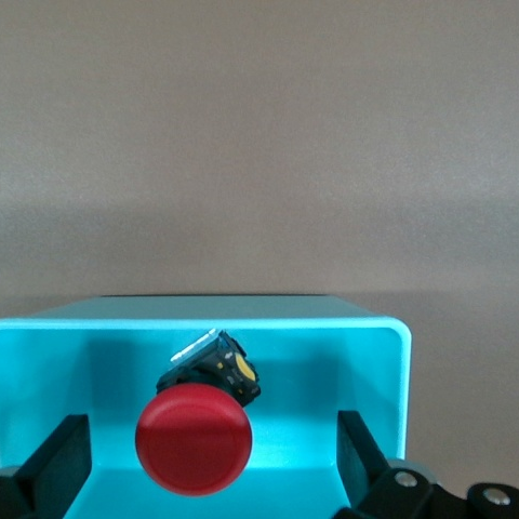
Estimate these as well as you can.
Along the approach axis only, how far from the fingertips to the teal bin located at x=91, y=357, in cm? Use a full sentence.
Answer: In the gripper's forward direction, the gap from the tips to the teal bin located at x=91, y=357 measures 5.8 centimetres.
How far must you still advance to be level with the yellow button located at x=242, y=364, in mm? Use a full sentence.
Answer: Along the tool axis, the yellow button located at x=242, y=364 sits beyond the tool tip by 20 millimetres.
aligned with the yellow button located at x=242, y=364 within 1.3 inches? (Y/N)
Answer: Y.
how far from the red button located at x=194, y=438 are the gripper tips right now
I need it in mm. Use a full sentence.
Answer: The red button located at x=194, y=438 is located 21 millimetres from the end effector's fingertips.
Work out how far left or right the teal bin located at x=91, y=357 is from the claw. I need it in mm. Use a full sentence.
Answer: Relative to the jaws, the side-to-side position of the teal bin located at x=91, y=357 is 70 millimetres to the left.
